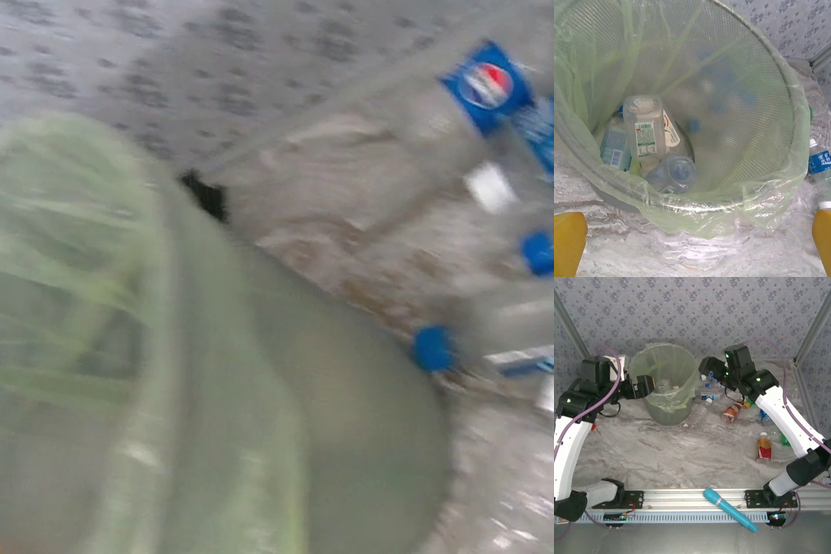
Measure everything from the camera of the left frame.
Question: Is the bin near [289, 418] less than 5 cm from the gripper's fingertips?
1) Yes
2) No
Answer: 2

